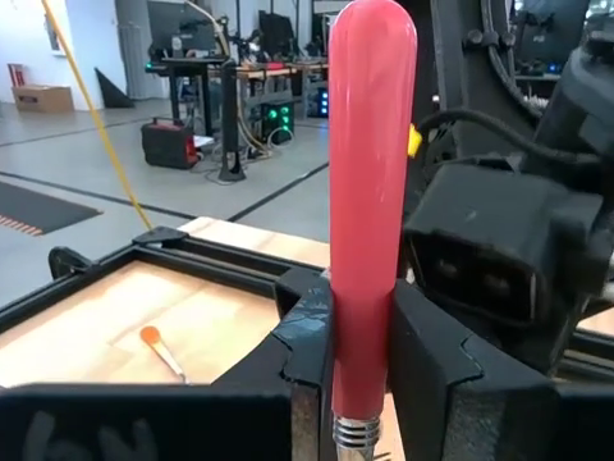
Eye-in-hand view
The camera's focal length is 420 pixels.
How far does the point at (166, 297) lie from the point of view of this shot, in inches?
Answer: About 20.9 in
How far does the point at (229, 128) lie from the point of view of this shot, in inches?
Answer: About 144.4 in
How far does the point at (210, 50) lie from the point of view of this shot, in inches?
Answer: About 171.8 in
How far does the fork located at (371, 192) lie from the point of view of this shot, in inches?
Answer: About 3.3 in
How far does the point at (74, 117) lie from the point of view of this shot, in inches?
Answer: About 224.4 in
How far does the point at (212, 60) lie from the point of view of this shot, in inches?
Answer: About 160.4 in
